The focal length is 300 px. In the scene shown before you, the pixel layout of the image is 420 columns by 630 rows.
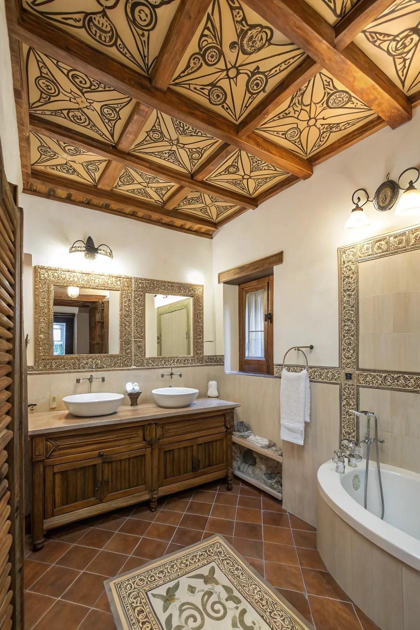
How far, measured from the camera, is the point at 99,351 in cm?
293

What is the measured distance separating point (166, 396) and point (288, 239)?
1789mm

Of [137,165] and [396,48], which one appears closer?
[396,48]

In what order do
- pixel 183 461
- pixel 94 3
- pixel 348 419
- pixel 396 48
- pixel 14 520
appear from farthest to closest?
pixel 183 461
pixel 348 419
pixel 396 48
pixel 94 3
pixel 14 520

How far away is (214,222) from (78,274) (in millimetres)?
1664

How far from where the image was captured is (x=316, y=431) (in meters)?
2.37

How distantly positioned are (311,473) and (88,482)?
1.72 meters

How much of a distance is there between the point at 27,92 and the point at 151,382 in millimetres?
2483

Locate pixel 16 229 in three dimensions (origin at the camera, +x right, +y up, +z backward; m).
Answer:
(-0.69, 0.30, -1.09)

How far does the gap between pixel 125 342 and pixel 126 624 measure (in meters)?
2.04

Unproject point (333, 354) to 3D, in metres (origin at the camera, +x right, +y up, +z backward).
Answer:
(0.93, -0.30, -2.29)

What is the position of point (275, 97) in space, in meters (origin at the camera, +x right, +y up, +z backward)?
(0.36, 1.21, -1.70)

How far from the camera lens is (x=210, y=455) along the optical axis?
9.60 feet

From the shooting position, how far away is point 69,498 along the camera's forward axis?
7.41 feet

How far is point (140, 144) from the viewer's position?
2.16 meters

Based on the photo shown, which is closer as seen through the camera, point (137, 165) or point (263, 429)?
point (137, 165)

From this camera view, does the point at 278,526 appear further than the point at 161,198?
No

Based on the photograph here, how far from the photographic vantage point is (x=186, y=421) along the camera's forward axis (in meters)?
2.78

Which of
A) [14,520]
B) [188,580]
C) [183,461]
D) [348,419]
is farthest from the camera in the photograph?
[183,461]

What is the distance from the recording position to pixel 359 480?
2002mm

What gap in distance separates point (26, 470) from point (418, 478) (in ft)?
9.09

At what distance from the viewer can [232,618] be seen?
61.2 inches

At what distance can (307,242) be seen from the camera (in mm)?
2553
